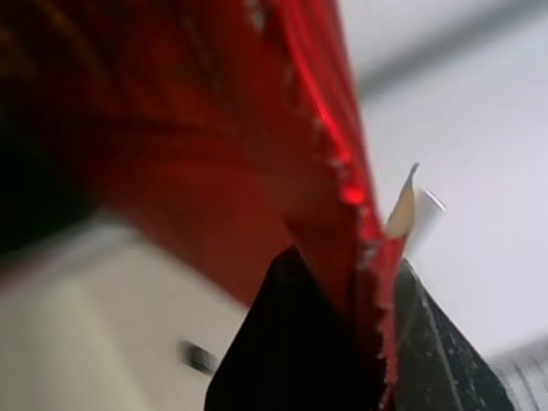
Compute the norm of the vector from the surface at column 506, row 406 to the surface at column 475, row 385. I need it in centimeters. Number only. 0.4
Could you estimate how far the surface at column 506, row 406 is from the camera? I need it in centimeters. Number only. 6.6
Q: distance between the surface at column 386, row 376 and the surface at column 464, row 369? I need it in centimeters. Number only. 0.9
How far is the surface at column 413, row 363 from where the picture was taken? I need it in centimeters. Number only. 6.7
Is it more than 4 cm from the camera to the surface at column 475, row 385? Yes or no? Yes.
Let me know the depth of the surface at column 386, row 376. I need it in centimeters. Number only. 6.6
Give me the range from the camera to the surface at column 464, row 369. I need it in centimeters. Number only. 6.8
